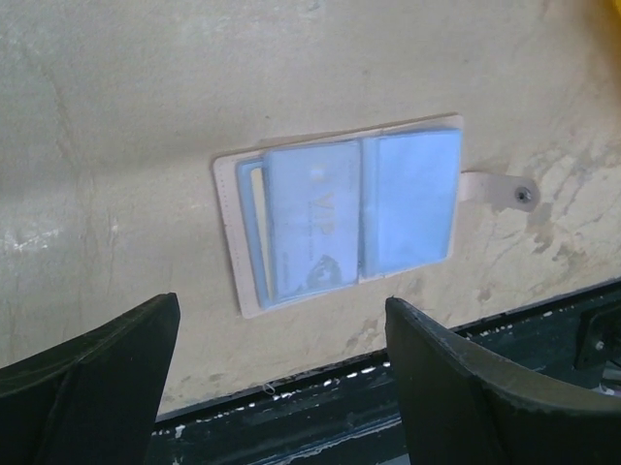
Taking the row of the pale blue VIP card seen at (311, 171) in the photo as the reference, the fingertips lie below it.
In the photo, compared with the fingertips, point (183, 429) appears lower.
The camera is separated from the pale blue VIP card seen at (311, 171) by 24 cm.
